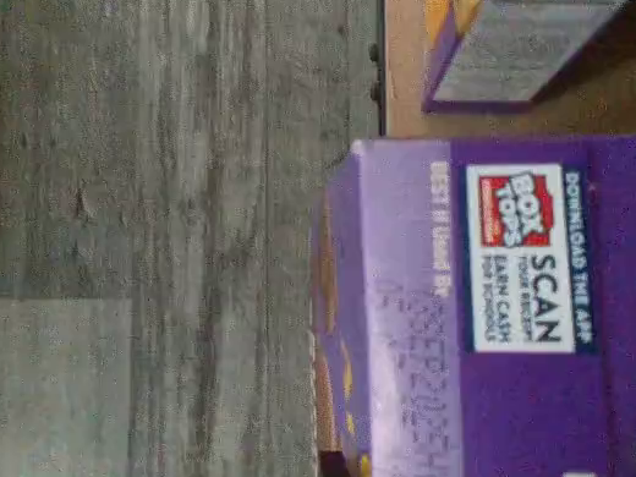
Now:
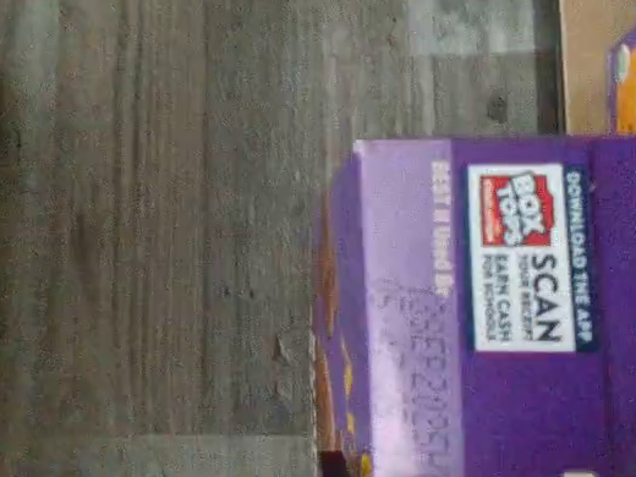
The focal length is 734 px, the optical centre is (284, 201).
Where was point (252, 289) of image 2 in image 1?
[53, 138]
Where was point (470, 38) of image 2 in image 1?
out of view
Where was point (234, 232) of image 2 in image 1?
[34, 76]
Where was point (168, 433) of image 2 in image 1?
out of view
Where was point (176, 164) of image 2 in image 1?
out of view
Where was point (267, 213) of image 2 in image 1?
[73, 54]
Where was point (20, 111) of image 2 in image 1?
out of view
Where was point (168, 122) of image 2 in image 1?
out of view
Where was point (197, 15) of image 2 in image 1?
out of view
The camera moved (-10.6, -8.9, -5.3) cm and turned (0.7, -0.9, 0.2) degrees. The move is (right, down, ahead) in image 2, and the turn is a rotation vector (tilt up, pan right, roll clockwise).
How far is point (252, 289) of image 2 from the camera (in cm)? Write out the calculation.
Same point in image 1: (53, 138)
Lens distortion: small
Corrected for the turn = (53, 138) rotated by (-0.7, 0.9, -0.2) degrees = (66, 148)
Disparity in x = 66 - 252 = -186 px
Pixels from centre = 66 - 284 = -218 px
Depth = (focal length × move right - pixels from centre × move ahead) / disparity = (734 × (-10.6) - (-218) × (-5.3)) / (-186) = (-7780.4 - 1155.4) / (-186) = -8935.8 / (-186) = 48.0 cm
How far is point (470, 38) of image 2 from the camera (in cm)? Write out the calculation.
Same point in image 1: out of view, so can't triangulate
Depth by eye ≈ 50.1 cm
